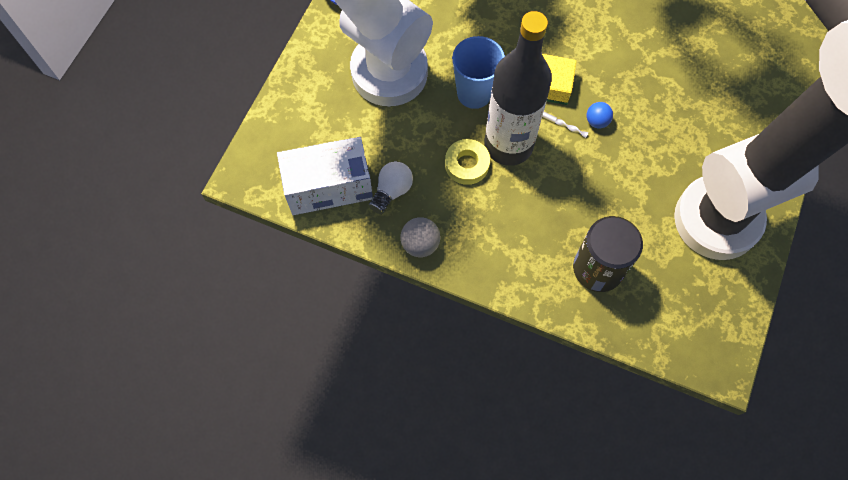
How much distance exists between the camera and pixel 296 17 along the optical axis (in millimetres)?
2382

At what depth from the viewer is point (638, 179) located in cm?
119.5

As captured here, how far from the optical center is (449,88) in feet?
4.11

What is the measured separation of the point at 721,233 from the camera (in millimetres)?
1123

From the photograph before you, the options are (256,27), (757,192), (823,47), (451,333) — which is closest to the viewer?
(823,47)

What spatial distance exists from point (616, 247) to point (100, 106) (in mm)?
1748

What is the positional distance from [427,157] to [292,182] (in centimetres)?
21.7

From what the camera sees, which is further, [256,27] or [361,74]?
[256,27]

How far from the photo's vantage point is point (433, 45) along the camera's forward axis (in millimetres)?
1281

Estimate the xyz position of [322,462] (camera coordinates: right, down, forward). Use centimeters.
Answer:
(-24.4, 53.6, 191.4)

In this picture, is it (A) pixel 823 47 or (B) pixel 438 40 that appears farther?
(B) pixel 438 40

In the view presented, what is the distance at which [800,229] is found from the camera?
84.03 inches

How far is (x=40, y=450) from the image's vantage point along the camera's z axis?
6.312 feet

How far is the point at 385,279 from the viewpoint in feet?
6.83

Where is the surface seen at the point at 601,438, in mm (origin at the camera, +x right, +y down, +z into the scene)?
(432, 483, 1935)

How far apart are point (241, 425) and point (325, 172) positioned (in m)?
1.04

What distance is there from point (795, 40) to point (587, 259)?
56.5 cm
